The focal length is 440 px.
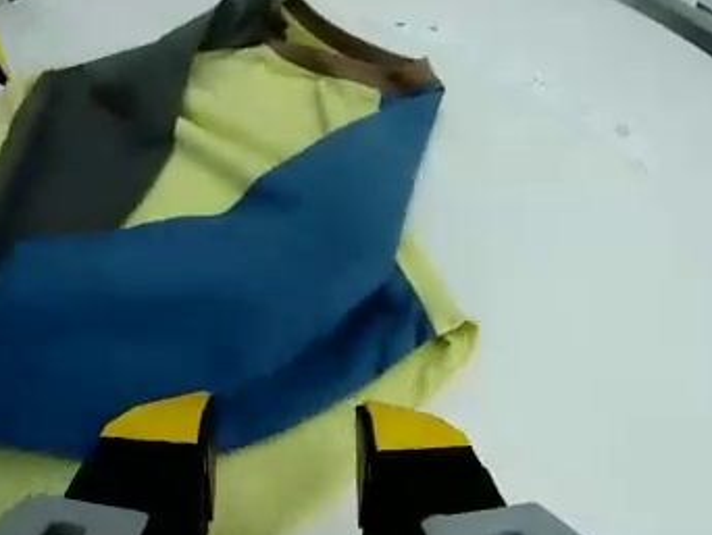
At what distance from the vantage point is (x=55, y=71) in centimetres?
25.8

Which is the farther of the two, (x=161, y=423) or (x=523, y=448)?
(x=523, y=448)

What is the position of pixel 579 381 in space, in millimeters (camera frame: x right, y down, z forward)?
(106, 56, 184)

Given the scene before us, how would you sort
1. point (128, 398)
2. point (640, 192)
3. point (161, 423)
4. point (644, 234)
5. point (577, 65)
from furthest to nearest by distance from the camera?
point (577, 65), point (640, 192), point (644, 234), point (128, 398), point (161, 423)

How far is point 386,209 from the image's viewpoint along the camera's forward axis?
21.0 centimetres

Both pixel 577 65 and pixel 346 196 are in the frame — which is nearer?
pixel 346 196

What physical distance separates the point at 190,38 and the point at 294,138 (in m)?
0.11

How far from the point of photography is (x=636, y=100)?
367 mm

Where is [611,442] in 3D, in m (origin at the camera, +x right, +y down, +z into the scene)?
(0.119, 0.083, 0.167)

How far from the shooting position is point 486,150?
0.894ft

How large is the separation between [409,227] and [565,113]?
0.20m

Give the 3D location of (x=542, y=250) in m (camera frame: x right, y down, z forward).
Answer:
(0.103, -0.006, 0.228)

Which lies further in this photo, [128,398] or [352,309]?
[352,309]

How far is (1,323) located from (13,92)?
0.24 meters

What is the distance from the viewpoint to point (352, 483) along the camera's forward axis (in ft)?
0.48

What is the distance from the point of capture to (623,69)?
412 mm

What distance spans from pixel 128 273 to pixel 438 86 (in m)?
0.24

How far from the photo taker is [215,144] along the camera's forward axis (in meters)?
0.23

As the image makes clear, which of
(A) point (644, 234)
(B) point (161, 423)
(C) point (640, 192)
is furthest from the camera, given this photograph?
(C) point (640, 192)

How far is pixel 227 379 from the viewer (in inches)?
6.09

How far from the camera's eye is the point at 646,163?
29.9 centimetres

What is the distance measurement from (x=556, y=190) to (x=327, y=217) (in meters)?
0.16

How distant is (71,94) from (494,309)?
0.29 m
